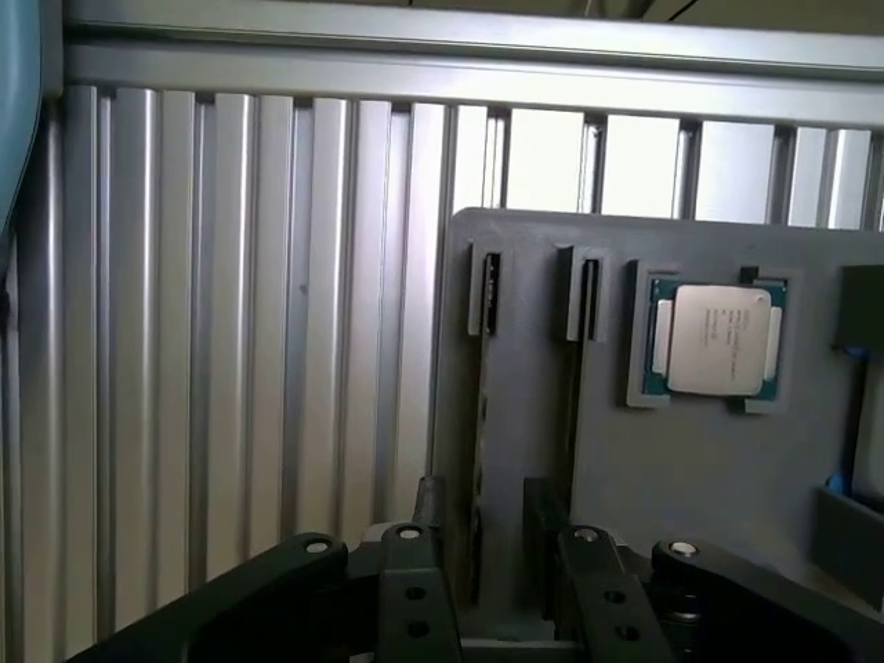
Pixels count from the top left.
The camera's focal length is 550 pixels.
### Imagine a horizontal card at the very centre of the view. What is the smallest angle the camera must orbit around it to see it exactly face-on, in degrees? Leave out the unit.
4

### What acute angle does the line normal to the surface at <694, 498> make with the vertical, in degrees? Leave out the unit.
0

